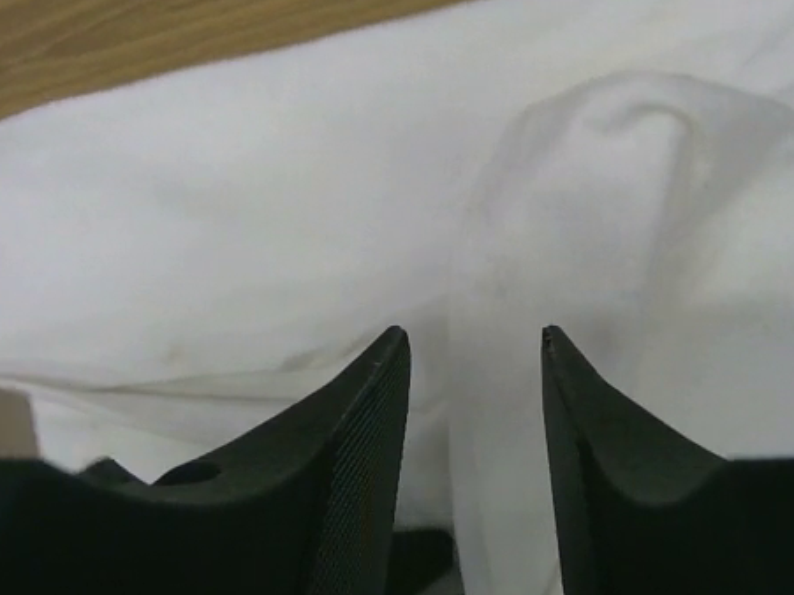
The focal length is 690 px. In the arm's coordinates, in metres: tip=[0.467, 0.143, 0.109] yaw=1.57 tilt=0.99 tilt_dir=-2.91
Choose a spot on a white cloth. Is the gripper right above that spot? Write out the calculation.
White cloth: at (636, 180)
Spot straight below the gripper: (566, 330)
Error right in the picture ≈ 0.023 m
Error up in the picture ≈ 0.049 m
Picture right, in the arm's axes = (cos(yaw), sin(yaw)) = (cos(1.57), sin(1.57)) = (0.001, 1.000)
Picture up, in the arm's axes = (-sin(yaw), cos(yaw)) = (-1.000, 0.001)
Move = error right × picture right + error up × picture up = 0.023 × (0.001, 1.000) + 0.049 × (-1.000, 0.001) = (-0.049, 0.023) m
New position = tip + move = (0.467, 0.143) + (-0.049, 0.023) = (0.418, 0.166) m
Length of the move = √((-0.049)² + 0.023²) = 0.054 m
Lined up (within 0.02 m)? 0.054 ≥ 0.02, so no
